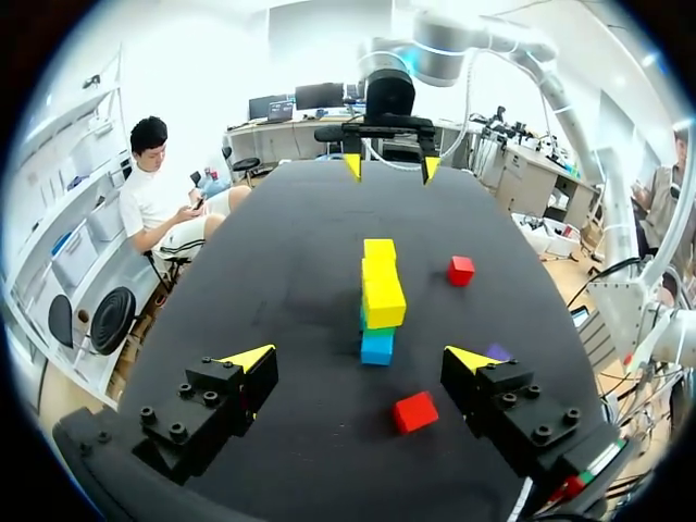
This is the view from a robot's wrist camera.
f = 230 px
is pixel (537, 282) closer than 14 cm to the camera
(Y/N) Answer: N
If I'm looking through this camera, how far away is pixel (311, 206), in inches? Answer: 19.1 in
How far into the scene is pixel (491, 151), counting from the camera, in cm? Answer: 192.5 cm
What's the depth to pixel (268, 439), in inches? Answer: 6.4 in
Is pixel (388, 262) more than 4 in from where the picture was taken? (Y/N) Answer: Y
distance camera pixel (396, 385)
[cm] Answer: 21.4 cm
